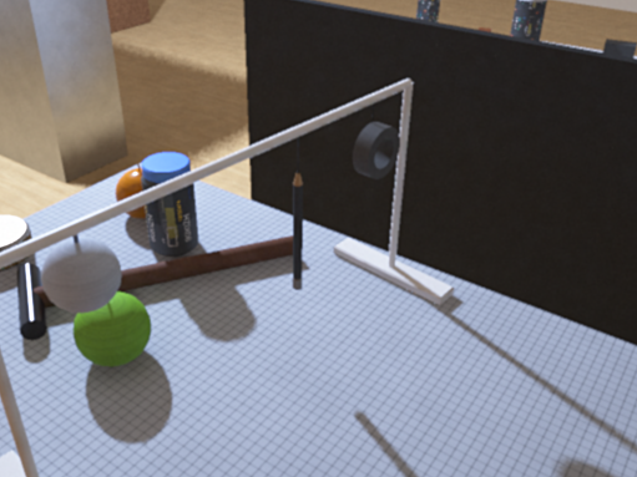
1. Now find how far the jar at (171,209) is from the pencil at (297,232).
Around 23.0 cm
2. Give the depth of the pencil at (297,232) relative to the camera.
Around 63.7 cm
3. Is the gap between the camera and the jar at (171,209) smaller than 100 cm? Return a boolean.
True
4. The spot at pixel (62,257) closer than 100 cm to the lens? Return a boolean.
True
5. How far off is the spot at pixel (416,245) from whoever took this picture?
Around 118.0 cm
